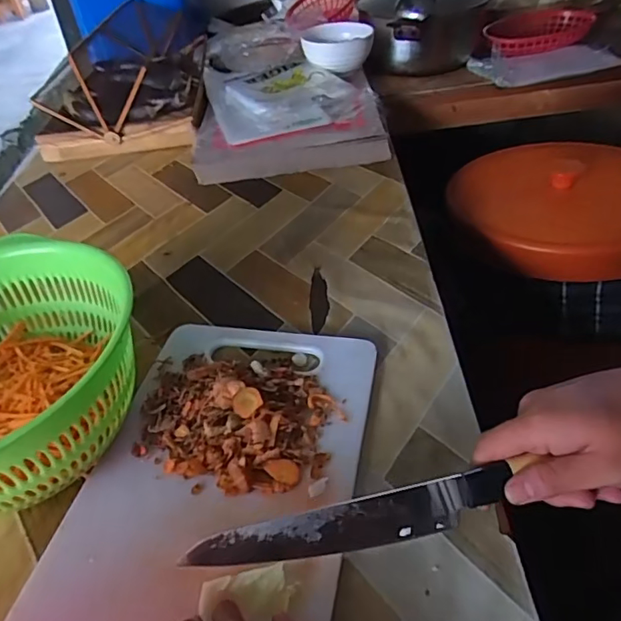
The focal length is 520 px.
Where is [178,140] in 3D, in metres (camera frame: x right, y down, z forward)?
(-0.211, -0.272, 0.814)

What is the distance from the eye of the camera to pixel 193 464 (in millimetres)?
397

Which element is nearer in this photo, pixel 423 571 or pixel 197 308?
pixel 423 571

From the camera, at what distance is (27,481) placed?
1.112ft

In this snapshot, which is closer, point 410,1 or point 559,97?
point 410,1

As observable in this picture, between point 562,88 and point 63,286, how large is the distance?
86.9cm

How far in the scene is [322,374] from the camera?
17.65 inches

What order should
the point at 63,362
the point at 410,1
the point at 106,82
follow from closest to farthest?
the point at 63,362 → the point at 410,1 → the point at 106,82

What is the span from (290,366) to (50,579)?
229mm

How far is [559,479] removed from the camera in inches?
11.77

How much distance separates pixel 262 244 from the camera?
0.615m

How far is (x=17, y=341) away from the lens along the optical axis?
46.5 centimetres

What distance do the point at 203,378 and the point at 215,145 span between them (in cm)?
42.6

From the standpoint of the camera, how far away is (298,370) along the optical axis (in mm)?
467

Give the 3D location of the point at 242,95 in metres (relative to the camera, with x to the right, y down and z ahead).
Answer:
(-0.113, -0.358, 0.844)

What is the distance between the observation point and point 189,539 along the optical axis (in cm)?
36.3

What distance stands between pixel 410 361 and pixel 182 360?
0.675 ft

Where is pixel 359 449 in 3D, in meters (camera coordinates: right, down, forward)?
(0.037, 0.104, 0.399)

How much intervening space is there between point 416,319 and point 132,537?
296 mm

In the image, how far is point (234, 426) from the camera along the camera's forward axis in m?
0.406

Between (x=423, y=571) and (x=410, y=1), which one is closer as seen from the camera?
(x=423, y=571)

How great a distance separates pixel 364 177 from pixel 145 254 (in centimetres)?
30.6

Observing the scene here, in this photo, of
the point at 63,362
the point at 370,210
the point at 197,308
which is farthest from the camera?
the point at 370,210
